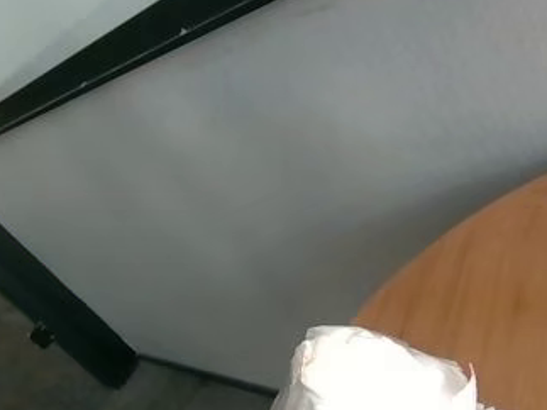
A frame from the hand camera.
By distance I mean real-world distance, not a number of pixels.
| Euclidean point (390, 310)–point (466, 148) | 0.231 metres |
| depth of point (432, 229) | 0.875 metres |
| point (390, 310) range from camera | 0.601 metres |
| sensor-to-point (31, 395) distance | 2.875 metres |
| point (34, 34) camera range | 1.096 metres |
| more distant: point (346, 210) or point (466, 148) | point (346, 210) |
